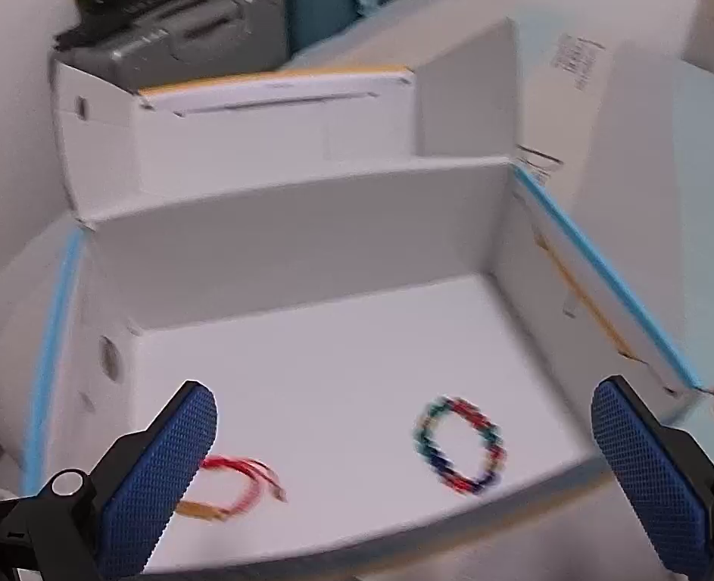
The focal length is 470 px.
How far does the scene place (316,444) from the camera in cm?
30.4

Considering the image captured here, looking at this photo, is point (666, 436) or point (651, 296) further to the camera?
point (651, 296)

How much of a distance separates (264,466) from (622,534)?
24.6 cm

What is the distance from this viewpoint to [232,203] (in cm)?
30.7

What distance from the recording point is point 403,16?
89.4 cm

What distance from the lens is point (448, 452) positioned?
297 millimetres

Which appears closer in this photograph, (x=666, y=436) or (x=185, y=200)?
(x=666, y=436)

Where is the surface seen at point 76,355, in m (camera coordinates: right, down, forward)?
(-0.167, 0.041, 0.240)

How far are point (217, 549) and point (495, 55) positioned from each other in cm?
42.3

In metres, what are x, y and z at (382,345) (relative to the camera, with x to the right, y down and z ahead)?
(0.020, 0.043, 0.363)

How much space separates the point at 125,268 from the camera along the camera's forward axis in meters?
0.317

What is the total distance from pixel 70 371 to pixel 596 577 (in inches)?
13.44

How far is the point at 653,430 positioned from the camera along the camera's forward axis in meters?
0.079

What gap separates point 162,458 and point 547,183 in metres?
0.548

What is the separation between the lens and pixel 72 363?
0.231 metres

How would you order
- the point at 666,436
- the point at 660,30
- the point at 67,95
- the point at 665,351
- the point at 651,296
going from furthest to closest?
the point at 660,30, the point at 651,296, the point at 67,95, the point at 665,351, the point at 666,436

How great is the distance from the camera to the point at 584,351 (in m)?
0.293

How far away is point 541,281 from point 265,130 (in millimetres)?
345

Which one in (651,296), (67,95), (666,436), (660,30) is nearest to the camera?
(666,436)

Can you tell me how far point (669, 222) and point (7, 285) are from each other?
798 mm

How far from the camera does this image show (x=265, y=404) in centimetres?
32.5

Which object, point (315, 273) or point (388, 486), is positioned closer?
point (388, 486)

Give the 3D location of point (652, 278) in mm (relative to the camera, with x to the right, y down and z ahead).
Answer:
(302, -9, 411)
